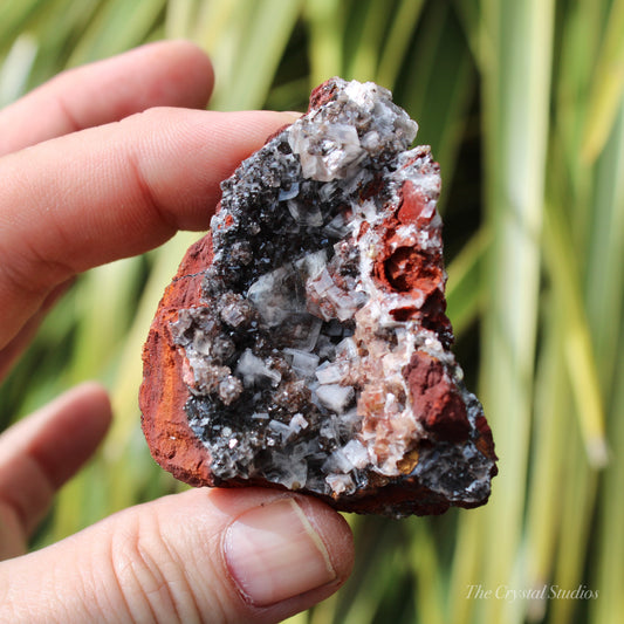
Q1. Give an estimate of the overall length of the mineral specimen at pixel <320, 324>.
(A) 1.2 inches (B) 2.4 inches
A1. B

Q2. will need to grip the mineral specimen at pixel <320, 324>, how wide is it
(A) 0.9 inches (B) 1.7 inches (C) 6.3 inches (D) 3.3 inches
A2. B

Q3. Find the distance between the mineral specimen at pixel <320, 324> and the camera.
(A) 9.5 inches (B) 6.2 inches
A3. B

